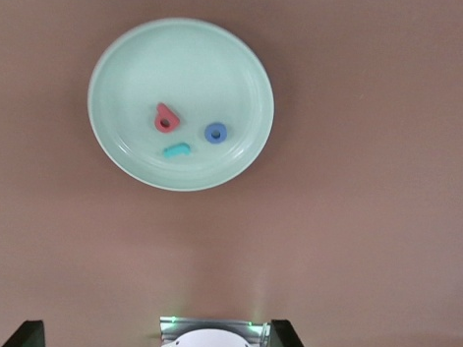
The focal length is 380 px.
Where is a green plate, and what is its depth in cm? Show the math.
Location: (190, 66)
Opposite edges: (88, 104), (272, 104)
Size in the image = 272 − 88 = 184 px
Real size ≈ 19.6 cm
Depth = focal length × real size ÷ size in the image = 380 × 19.6 ÷ 184 = 40.5 cm
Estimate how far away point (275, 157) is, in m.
0.464
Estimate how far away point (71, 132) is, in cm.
45.9
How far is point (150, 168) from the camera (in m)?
0.466
